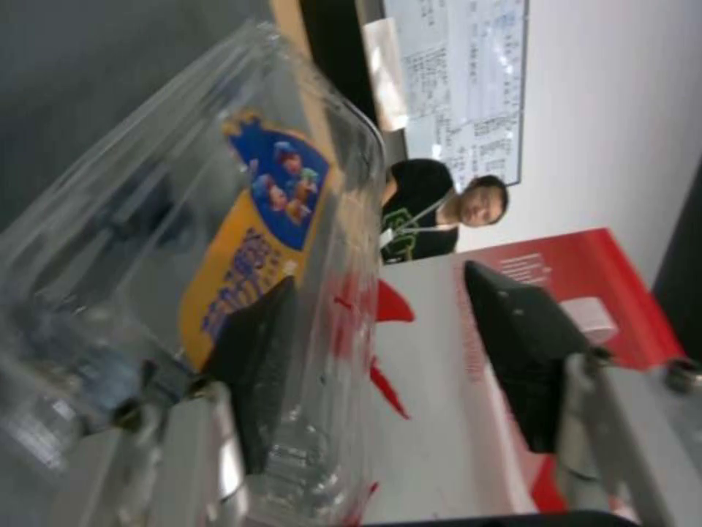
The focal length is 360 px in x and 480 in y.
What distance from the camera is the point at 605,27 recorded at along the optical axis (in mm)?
2270

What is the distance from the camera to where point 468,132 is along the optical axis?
8.611ft

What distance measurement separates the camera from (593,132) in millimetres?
2615

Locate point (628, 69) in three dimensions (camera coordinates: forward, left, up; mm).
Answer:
(2394, -1888, 1007)

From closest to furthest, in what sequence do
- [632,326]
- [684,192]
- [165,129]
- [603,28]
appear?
[165,129]
[632,326]
[603,28]
[684,192]

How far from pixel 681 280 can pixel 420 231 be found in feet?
9.072

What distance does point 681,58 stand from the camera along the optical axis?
235.9 cm

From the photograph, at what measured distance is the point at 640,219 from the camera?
297.8cm

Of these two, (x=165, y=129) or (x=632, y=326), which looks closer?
(x=165, y=129)

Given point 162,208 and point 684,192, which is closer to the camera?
point 162,208

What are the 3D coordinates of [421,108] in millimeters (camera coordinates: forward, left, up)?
(2558, -512, 852)

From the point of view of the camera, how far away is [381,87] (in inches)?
21.50

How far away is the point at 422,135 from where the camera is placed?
267.9cm

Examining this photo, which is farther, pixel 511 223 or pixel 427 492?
pixel 511 223

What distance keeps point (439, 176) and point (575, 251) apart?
1.671 metres

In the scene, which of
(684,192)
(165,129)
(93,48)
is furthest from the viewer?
(684,192)

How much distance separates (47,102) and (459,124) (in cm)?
272.6

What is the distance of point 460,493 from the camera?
264mm

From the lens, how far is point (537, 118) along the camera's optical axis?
8.425 ft

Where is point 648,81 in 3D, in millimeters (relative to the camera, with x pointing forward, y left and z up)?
(2432, -2054, 959)

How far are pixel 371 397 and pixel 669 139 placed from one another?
3.402 m

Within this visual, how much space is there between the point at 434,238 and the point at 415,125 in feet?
2.947

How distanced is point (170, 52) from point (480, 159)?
111.27 inches
